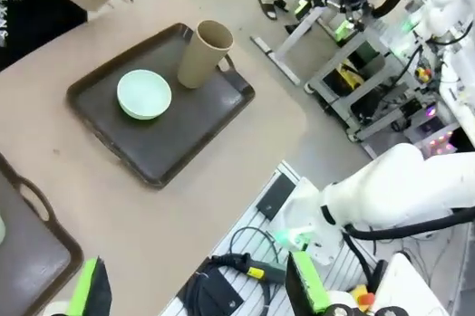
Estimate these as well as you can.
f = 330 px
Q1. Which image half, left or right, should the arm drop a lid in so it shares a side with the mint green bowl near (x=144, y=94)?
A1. left

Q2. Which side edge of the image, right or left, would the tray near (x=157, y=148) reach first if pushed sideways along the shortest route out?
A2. left

